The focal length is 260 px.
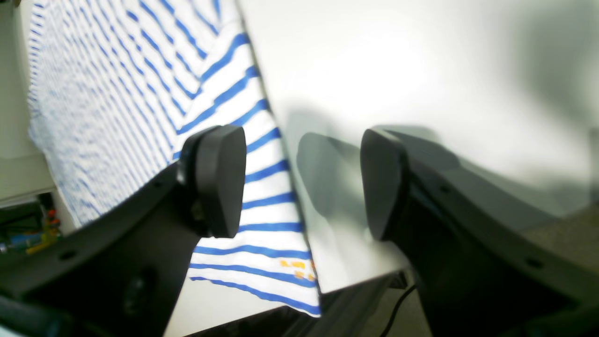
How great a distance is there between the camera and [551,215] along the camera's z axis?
8.3 cm

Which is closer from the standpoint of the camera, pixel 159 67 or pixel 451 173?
pixel 451 173

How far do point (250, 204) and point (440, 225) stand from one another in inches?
5.22

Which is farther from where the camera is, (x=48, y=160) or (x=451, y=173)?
(x=48, y=160)

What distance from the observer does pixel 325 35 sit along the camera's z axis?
0.12 m

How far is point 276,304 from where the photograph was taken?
18.8 cm

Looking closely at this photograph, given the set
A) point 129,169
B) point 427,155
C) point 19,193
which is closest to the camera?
point 427,155

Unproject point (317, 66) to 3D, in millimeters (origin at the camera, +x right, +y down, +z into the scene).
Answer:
(8, -48, 121)

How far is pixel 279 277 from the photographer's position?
0.581 ft

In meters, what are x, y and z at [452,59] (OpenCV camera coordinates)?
(0.053, -0.038, 0.089)

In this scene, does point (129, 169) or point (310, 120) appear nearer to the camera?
point (310, 120)

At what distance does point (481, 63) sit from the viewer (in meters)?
0.08

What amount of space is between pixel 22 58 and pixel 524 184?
36.00 inches

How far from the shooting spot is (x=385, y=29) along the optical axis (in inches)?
3.90

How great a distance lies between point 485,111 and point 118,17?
29.4 cm

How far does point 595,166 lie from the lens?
73mm

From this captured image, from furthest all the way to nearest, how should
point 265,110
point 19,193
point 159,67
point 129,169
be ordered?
1. point 19,193
2. point 129,169
3. point 159,67
4. point 265,110

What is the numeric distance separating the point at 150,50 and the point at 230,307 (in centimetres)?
23.2

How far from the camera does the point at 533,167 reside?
0.270 feet

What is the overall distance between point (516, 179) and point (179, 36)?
8.28 inches

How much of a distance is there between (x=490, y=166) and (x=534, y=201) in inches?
0.66

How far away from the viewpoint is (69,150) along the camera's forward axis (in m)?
0.47

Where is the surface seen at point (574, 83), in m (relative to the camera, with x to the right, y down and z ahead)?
(0.078, -0.024, 0.072)
